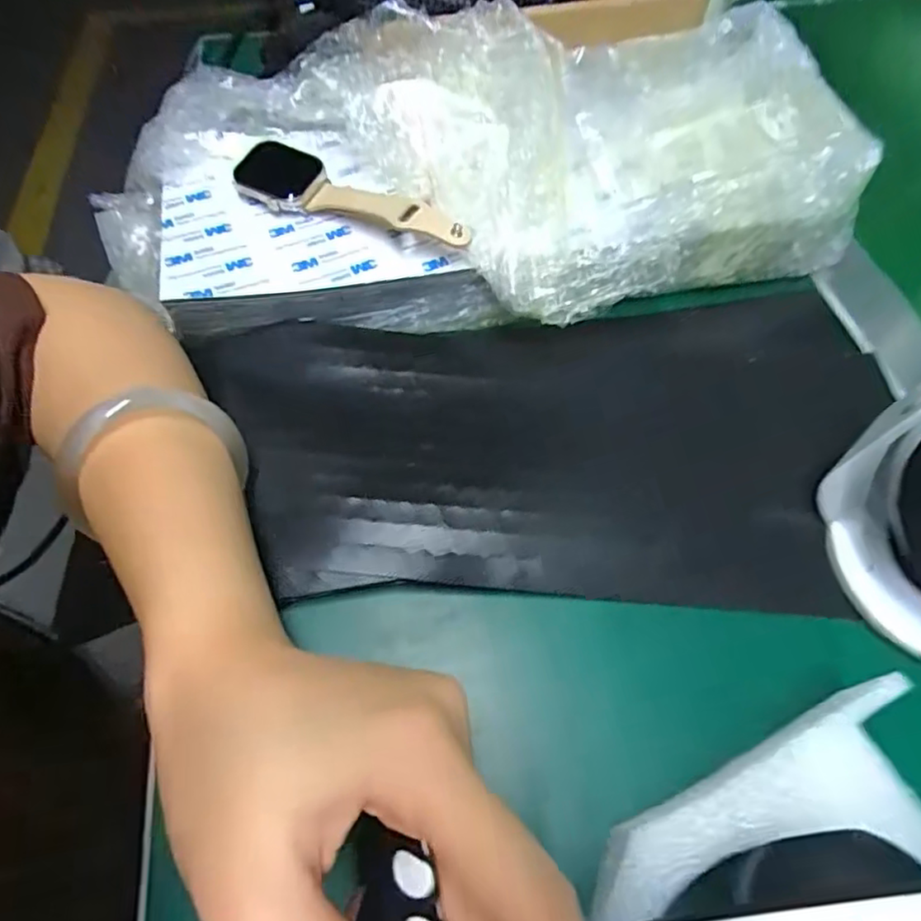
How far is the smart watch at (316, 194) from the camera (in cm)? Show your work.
Edges: (242, 160), (464, 248)
Physical span ≈ 11.8 cm
Apparent span = √((464 - 242)² + (248 - 160)²) = 239 px
Focal length ≈ 620 px
Depth = focal length × physical span / apparent span = 620 × 11.8 / 239 = 30.6 cm
